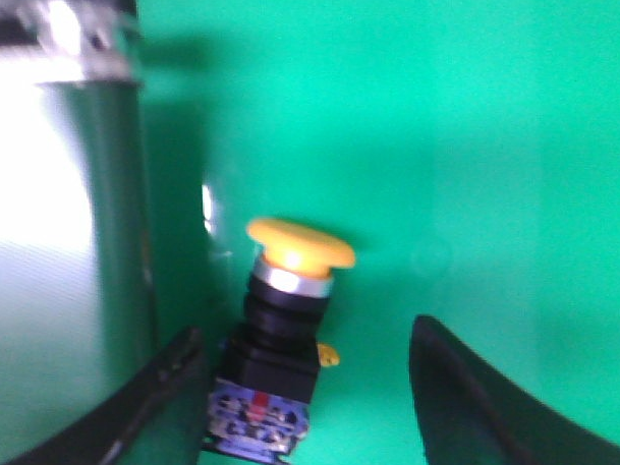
i need the depth for point (516, 376) -> 20.6 cm
Compare the depth of point (129, 76) and point (510, 307). Which is farther? -> Point (510, 307)
Can you tell me whether point (157, 430) or point (470, 313) is closer to the camera? -> Point (157, 430)
How far into the scene is point (380, 183), counting from the camera? -> 19.5 cm
How far is point (129, 76) away from point (510, 307)? -> 16.4 cm
What distance is point (230, 345) from the camera at? -> 17.1 cm
